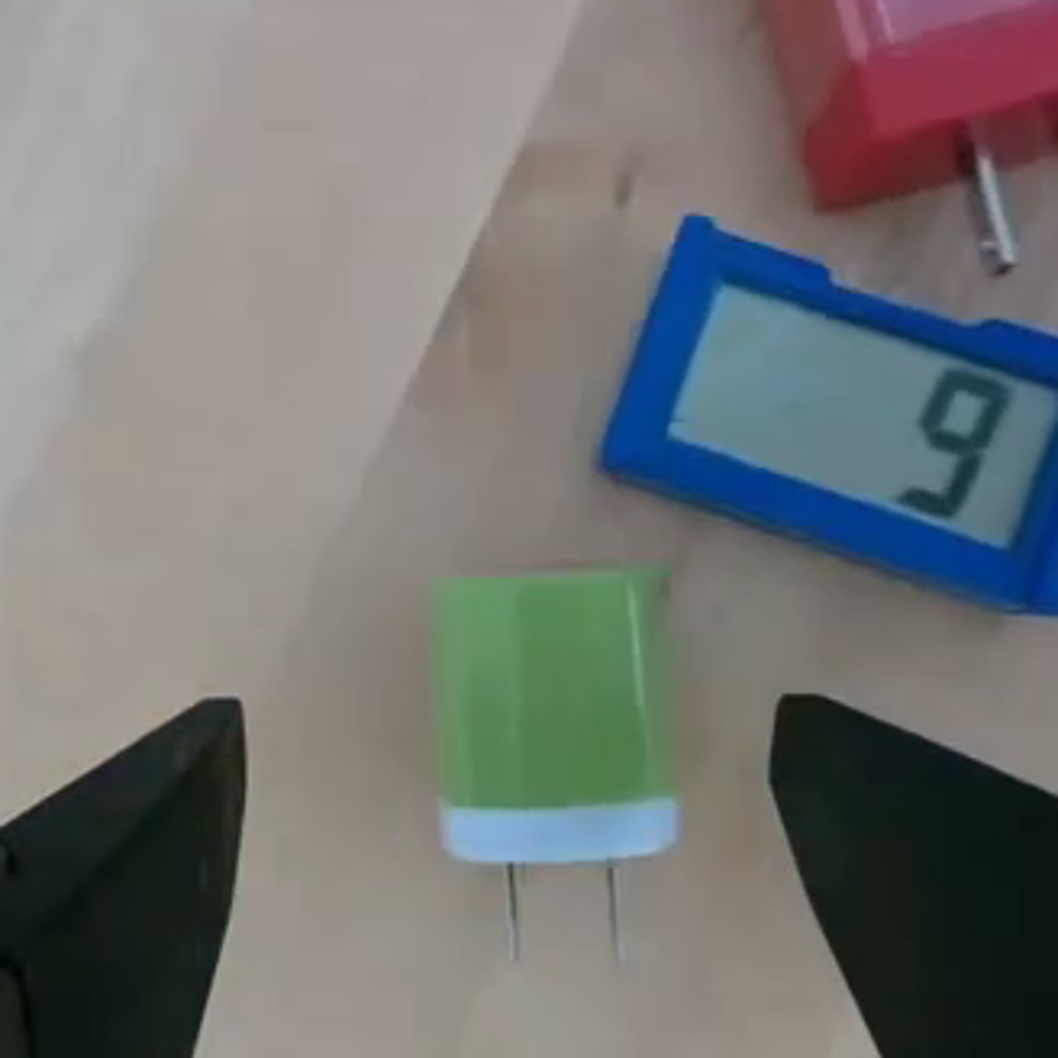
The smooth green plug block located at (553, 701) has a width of 2.9 centimetres.
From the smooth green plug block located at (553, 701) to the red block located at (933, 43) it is 8.8 centimetres.
